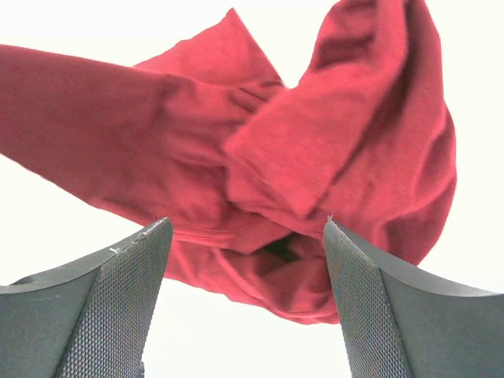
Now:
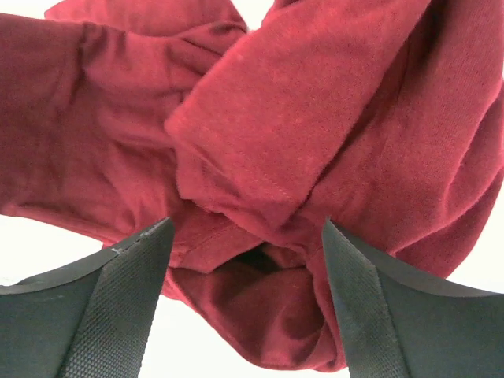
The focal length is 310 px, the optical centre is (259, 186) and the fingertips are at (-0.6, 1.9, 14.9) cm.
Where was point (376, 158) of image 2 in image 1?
[371, 166]
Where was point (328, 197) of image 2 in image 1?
[340, 193]
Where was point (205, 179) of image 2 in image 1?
[249, 186]
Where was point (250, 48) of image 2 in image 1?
[291, 96]
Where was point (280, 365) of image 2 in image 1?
[305, 312]
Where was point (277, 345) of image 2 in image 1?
[303, 298]
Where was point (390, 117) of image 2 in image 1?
[380, 139]
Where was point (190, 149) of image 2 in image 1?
[242, 163]
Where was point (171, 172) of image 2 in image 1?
[218, 182]
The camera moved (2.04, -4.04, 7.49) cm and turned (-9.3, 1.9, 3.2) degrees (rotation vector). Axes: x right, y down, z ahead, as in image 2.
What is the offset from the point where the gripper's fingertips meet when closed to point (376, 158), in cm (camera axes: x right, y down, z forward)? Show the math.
Same point in image 1: (371, 166)
Lens distortion: small
Corrected for the turn = (371, 166) rotated by (9.3, -1.9, -3.2) degrees = (359, 109)
Parallax in y = 109 - 158 = -49 px
Pixels from centre = 109 - 186 = -77 px
Depth = (focal length · move down - pixels from centre · move ahead) / parallax = (310 · (-4.04) - (-77) · 7.49) / (-49) = (-1252.4 - (-576.73)) / (-49) = -675.67 / (-49) = 13.8 cm
Right of the camera = (x - centre x) · depth / focal length = (376 - 259) · 13.8 / 310 = 5.2 cm
Down from the camera = (y - centre y) · depth / focal length = (158 - 186) · 13.8 / 310 = -1.2 cm
From the fingertips = (right, down, depth) - fingertips = (5.2, -1.2, 13.8) - (-0.6, 1.9, 14.9) = (5.8, -3.1, -1.1) cm
Between the fingers? no
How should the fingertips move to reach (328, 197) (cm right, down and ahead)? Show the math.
Same point in image 1: (340, 193)
Lens distortion: small
Corrected for the turn = (340, 193) rotated by (9.3, -1.9, -3.2) degrees = (329, 138)
Parallax in y = 138 - 197 = -59 px
Pixels from centre = 138 - 186 = -48 px
Depth = (focal length · move down - pixels from centre · move ahead) / parallax = (310 · (-4.04) - (-48) · 7.49) / (-59) = (-1252.4 - (-359.52)) / (-59) = -892.88 / (-59) = 15.1 cm
Right of the camera = (x - centre x) · depth / focal length = (328 - 259) · 15.1 / 310 = 3.4 cm
Down from the camera = (y - centre y) · depth / focal length = (197 - 186) · 15.1 / 310 = 0.5 cm
From the fingertips = (right, down, depth) - fingertips = (3.4, 0.5, 15.1) - (-0.6, 1.9, 14.9) = (4.0, -1.4, 0.2) cm
Between the fingers? maybe
